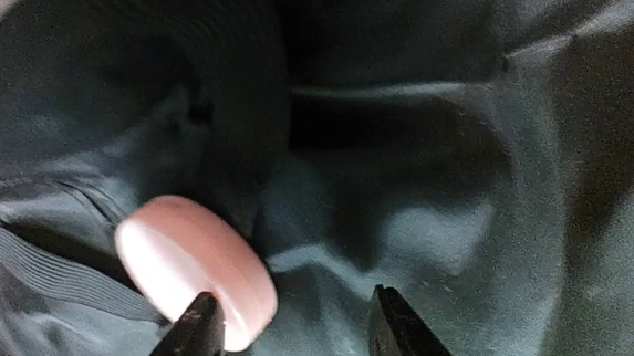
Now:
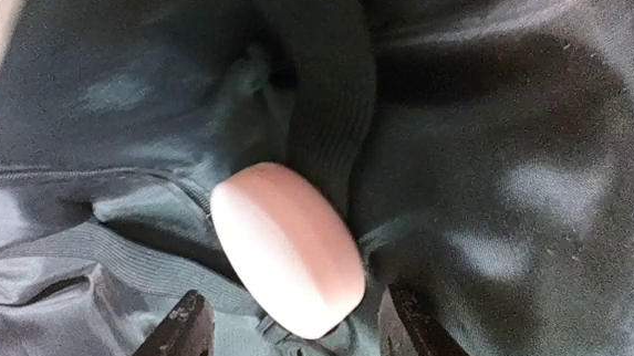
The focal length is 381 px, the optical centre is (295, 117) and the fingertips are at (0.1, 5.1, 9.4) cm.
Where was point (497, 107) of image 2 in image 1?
[392, 160]
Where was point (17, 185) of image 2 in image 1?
out of view
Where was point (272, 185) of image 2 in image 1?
[182, 216]
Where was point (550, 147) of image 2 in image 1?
[433, 197]
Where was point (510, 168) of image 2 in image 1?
[395, 212]
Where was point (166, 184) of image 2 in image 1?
[73, 191]
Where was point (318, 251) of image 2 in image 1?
[230, 273]
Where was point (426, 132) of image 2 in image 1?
[329, 175]
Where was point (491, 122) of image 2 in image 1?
[385, 171]
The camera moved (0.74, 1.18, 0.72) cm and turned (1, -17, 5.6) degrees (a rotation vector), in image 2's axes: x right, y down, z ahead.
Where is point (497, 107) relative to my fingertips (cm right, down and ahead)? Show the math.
Match in image 1: (392, 160)
Lens distortion: large, but it has little effect on this depth
Without the rotation = (392, 160) rotated by (-1, 17, -5.6) degrees = (532, 156)
Shift in y = 156 - 107 = 49 px
Pixels from centre = 156 - 117 = 39 px
Depth = (focal length * move down - pixels from centre * move ahead) / shift = (381 * 1.18 - 39 * 0.72) / 49 = (449.58 - 28.08) / 49 = 421.5 / 49 = 8.6 cm
Right of the camera: about 5.0 cm
Down from the camera: about -0.2 cm
Offset = (right, down, depth) - fingertips = (5.0, -0.2, 8.6) - (0.1, 5.1, 9.4) = (4.9, -5.3, -0.8) cm
Between the fingers? no
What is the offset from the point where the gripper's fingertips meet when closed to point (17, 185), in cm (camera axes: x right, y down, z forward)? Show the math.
Match in image 1: out of view, so can't triangulate
Estimated depth: about 9.6 cm
Right of the camera: about -8.7 cm
Down from the camera: about 2.1 cm
Offset = (right, down, depth) - fingertips = (-8.7, 2.1, 9.6) - (0.1, 5.1, 9.4) = (-8.8, -3.0, 0.2) cm
Between the fingers? no
